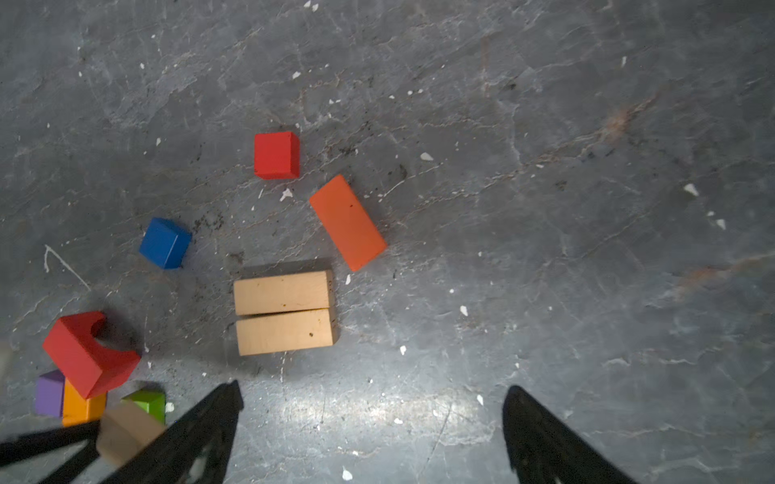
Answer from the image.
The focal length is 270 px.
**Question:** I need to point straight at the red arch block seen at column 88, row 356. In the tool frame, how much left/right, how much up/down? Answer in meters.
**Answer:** 0.219 m to the left, then 0.083 m down

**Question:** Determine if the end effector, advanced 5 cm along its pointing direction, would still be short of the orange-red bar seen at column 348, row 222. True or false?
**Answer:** True

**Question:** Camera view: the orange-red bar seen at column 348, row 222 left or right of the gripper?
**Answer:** Left

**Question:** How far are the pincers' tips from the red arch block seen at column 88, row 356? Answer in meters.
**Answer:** ~0.252 m

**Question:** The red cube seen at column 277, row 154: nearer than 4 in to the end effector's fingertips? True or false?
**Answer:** False

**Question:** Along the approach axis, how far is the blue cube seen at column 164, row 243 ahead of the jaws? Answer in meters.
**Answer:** ~0.135 m

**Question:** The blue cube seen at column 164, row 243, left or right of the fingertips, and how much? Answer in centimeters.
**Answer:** 16.2 cm to the left

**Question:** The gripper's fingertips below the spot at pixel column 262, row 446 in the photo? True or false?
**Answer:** False

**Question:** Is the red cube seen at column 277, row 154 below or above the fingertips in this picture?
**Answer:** Above

